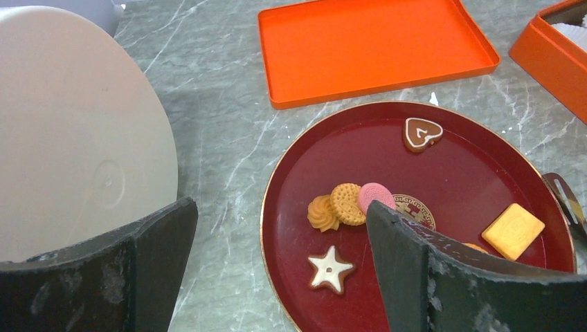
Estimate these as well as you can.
In a selfie-style mirrored version of this photo, is the heart on the left side?
=> yes
Is the horizontal gap from the heart to the right edge bigger than half the image width?
=> no
Facing the lens head-on, would the orange box at (545, 53) be off to your right or left?
=> left
